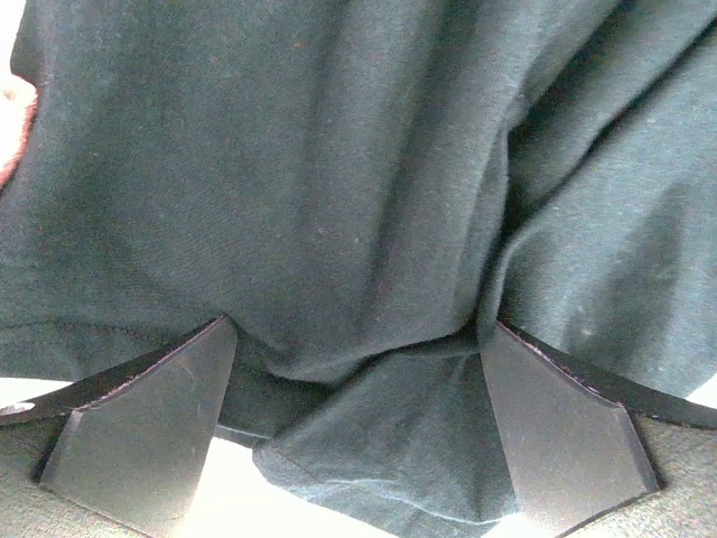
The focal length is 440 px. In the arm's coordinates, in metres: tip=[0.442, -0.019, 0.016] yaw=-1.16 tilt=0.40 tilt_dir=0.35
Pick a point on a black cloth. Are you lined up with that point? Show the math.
Black cloth: at (336, 168)
Going straight down, the gripper lands at: (356, 326)
Gap right in the picture: about -0.004 m
Gap up in the picture: about 0.055 m
Picture right, in the arm's axes = (cos(yaw), sin(yaw)) = (cos(-1.16), sin(-1.16)) = (0.399, -0.917)
Picture up, in the arm's axes = (-sin(yaw), cos(yaw)) = (0.917, 0.399)
Move = gap right * picture right + gap up * picture up = -0.004 * (0.399, -0.917) + 0.055 * (0.917, 0.399) = (0.049, 0.026) m
New position = tip + move = (0.442, -0.019) + (0.049, 0.026) = (0.491, 0.007) m
Length of the move = sqrt(0.049^2 + 0.026^2) = 0.055 m
Lined up (within 0.02 m)? 0.055 >= 0.02, so no
